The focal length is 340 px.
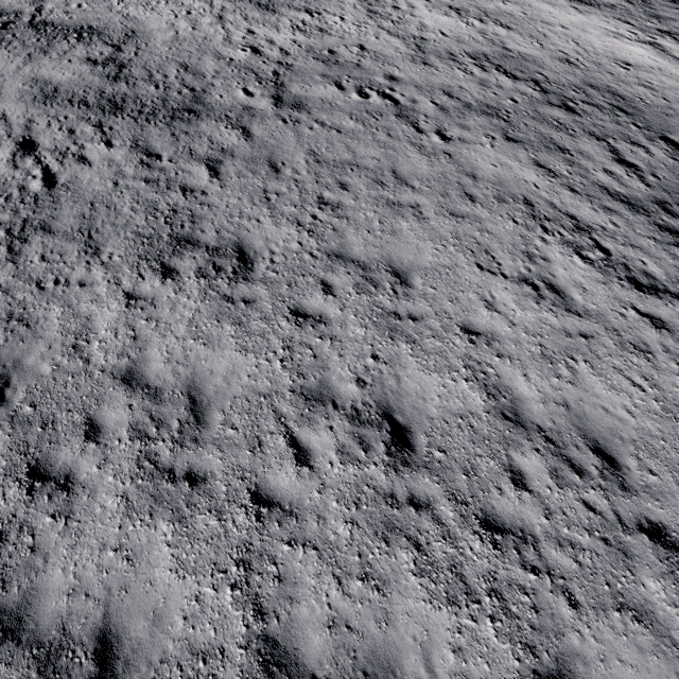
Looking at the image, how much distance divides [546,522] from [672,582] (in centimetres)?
204

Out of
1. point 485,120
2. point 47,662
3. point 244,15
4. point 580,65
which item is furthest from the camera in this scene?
point 244,15

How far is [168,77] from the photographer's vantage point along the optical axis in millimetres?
13805

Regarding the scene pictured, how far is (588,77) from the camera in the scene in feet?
49.5

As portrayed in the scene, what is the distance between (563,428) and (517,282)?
3853 millimetres

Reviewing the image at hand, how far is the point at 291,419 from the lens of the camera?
6898 mm

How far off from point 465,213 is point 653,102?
38.6 feet

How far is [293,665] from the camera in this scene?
4980 millimetres

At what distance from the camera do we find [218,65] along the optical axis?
1450 centimetres

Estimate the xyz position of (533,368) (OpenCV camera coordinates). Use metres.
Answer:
(4.38, 0.66, 7.69)

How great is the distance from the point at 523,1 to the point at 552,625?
1144 inches

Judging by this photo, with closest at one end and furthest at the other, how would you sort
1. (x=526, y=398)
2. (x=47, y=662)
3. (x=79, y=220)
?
(x=47, y=662) < (x=526, y=398) < (x=79, y=220)

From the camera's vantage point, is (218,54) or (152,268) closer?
(152,268)

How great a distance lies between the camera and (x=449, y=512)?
6094 millimetres

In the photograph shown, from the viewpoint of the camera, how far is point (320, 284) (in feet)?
28.5

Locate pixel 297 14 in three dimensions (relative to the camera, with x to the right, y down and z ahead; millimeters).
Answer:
(-2174, -16866, 17609)

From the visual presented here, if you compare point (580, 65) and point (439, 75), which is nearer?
point (439, 75)

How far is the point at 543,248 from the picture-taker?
379 inches

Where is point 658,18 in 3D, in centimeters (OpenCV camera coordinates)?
(1793, -1805, 1909)

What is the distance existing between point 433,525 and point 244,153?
12.0 metres

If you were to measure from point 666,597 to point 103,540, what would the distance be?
9.36 meters

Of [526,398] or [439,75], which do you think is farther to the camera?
[439,75]

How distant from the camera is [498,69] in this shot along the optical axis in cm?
1521
